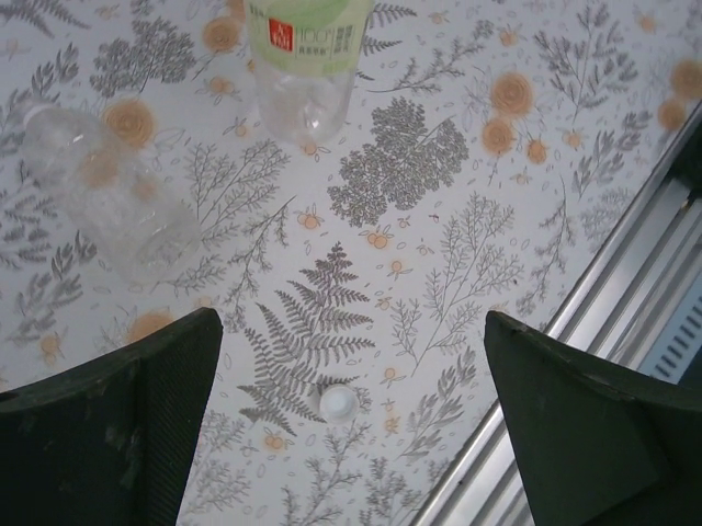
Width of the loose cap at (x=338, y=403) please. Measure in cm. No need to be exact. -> 3 centimeters
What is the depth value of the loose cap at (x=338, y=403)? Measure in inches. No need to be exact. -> 14 inches
